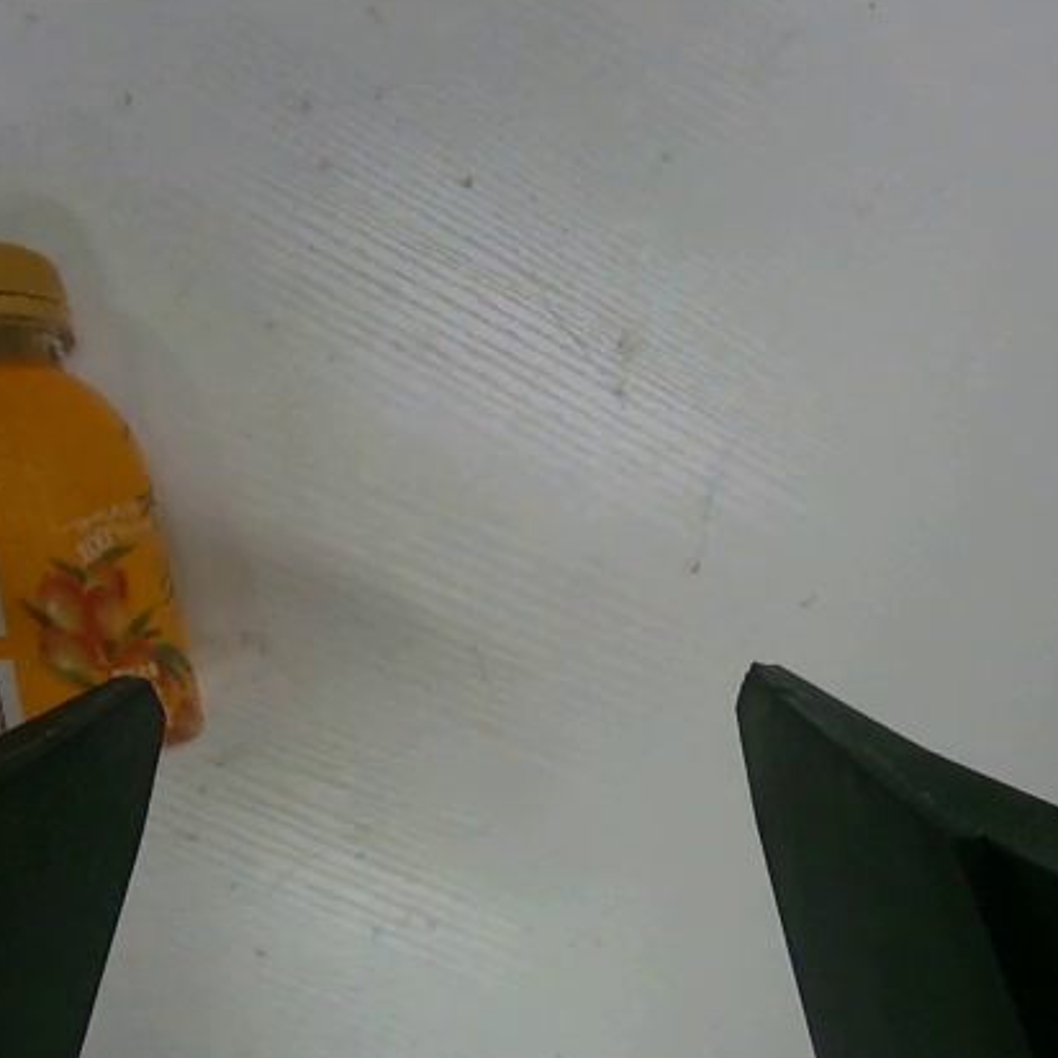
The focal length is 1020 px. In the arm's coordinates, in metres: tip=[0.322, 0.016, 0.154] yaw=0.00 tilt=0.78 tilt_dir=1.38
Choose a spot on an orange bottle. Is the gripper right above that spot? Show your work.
Orange bottle: pixel (1, 499)
Spot straight below the gripper: (374, 581)
Error right in the picture ≈ -0.081 m
Error up in the picture ≈ 0.026 m
Picture right, in the arm's axes = (cos(yaw), sin(yaw)) = (cos(0.00), sin(0.00)) = (1.000, 0.000)
Picture up, in the arm's axes = (-sin(yaw), cos(yaw)) = (0.000, 1.000)
Move = error right × picture right + error up × picture up = -0.081 × (1.000, 0.000) + 0.026 × (0.000, 1.000) = (-0.081, 0.026) m
Goal = tip + move = (0.322, 0.016) + (-0.081, 0.026) = (0.241, 0.042) m
Length of the move = √((-0.081)² + 0.026²) = 0.085 m
Lined up (within 0.02 m)? 0.085 ≥ 0.02, so no
